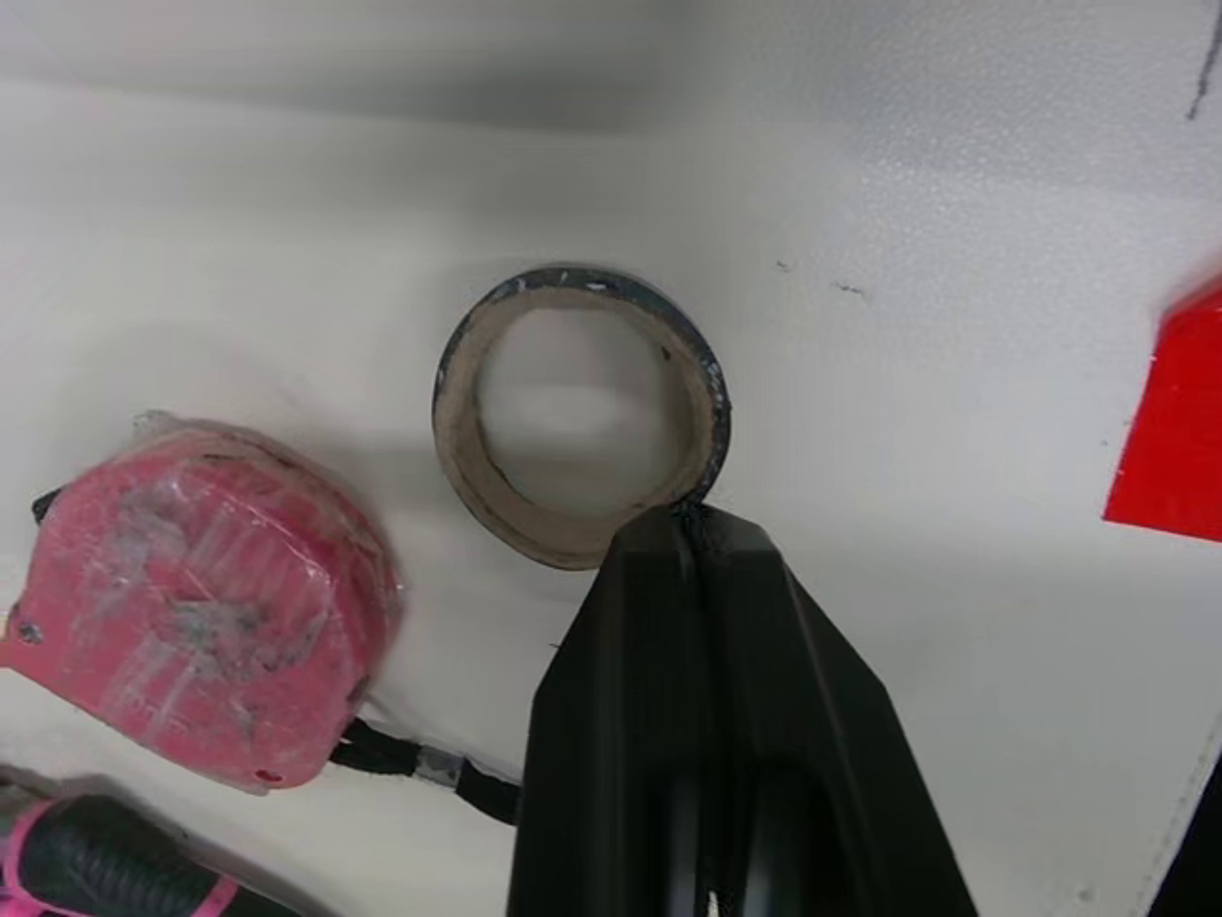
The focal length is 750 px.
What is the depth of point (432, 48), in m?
0.09
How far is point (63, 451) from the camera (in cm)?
11.6
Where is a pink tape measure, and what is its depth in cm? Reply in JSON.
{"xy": [193, 602], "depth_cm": 10.9}
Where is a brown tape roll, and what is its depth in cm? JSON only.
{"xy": [579, 411], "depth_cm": 10.4}
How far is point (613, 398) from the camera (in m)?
0.10
